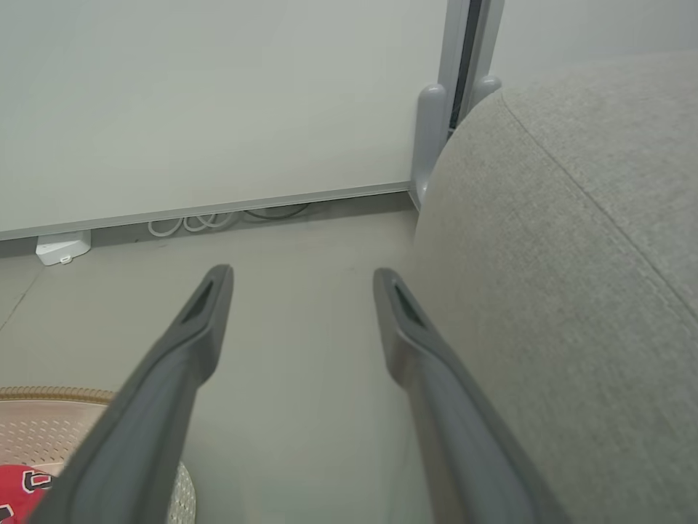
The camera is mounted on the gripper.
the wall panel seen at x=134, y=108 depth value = 0.468 meters
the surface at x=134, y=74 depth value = 0.438 meters
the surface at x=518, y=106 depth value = 0.254 meters
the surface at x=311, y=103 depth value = 0.509 meters
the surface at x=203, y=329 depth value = 0.078 meters
